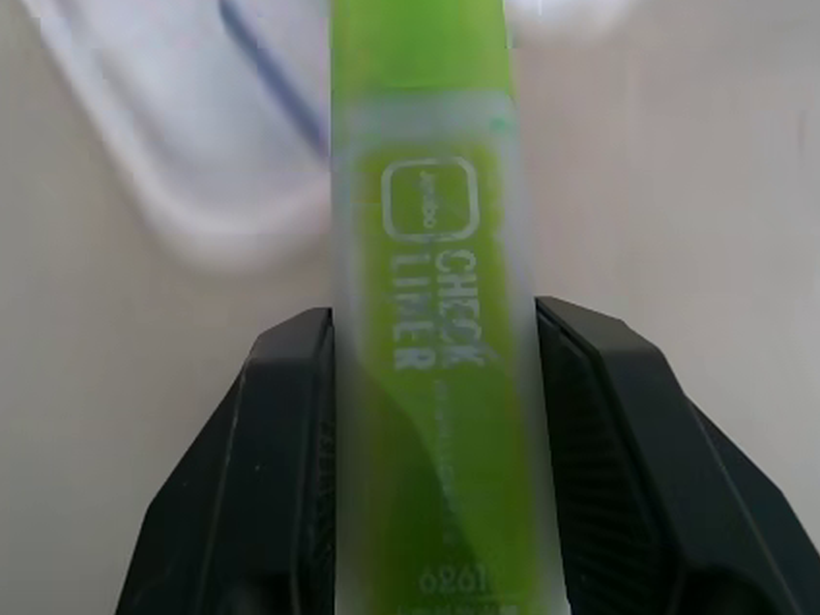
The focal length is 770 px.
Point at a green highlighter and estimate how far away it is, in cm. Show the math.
Location: (430, 263)
Opposite edges: (341, 315), (532, 313)
Size in the image = √((532 − 341)² + (315 − 313)²) = 191 px
True size ≈ 2.1 cm
Distance = focal length × true size ÷ size in the image = 770 × 2.1 ÷ 191 = 8.5 cm
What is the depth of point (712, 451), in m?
0.063
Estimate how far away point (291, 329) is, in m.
0.085
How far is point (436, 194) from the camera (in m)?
0.087
